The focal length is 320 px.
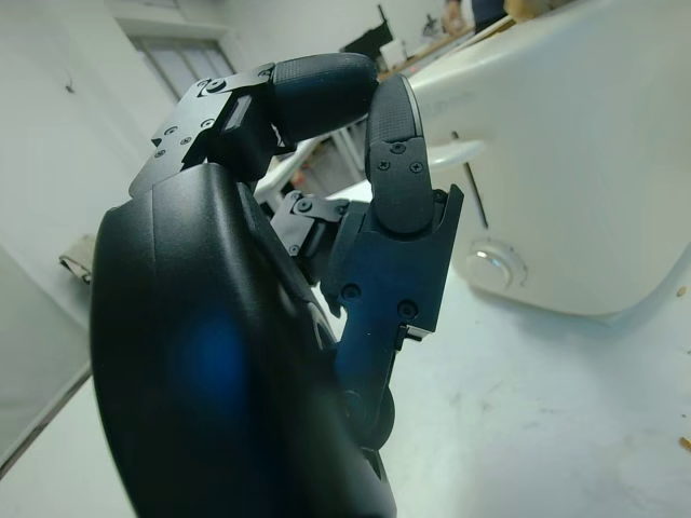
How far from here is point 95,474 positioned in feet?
0.936

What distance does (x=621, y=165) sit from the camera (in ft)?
0.434

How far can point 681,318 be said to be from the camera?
153 millimetres

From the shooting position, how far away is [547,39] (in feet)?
0.378

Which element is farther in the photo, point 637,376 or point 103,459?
point 103,459

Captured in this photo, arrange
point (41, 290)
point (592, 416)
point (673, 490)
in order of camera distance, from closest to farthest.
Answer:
point (673, 490)
point (592, 416)
point (41, 290)

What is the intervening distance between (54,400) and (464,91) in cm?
154.5

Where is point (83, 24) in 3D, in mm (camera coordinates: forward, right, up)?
(1517, -1233, 1101)

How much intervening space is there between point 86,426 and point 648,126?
543 millimetres

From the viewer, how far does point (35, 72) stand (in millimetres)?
1281

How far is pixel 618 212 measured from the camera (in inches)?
5.53

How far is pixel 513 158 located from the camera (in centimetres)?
14.6

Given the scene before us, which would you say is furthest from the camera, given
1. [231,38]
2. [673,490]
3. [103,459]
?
[231,38]

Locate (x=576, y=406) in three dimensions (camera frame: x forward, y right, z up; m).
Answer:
(0.149, 0.112, -0.073)

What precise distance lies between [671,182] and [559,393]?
11.2 cm

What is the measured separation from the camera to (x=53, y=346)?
44.65 inches

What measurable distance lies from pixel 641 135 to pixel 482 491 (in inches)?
6.55

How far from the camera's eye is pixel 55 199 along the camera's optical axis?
125.1cm

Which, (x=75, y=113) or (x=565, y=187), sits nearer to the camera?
(x=565, y=187)

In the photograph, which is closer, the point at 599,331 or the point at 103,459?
the point at 599,331

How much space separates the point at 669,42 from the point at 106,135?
1908 mm

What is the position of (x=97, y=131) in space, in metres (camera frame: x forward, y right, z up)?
(1.476, -1.110, 0.554)

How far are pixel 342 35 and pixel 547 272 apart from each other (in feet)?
9.373
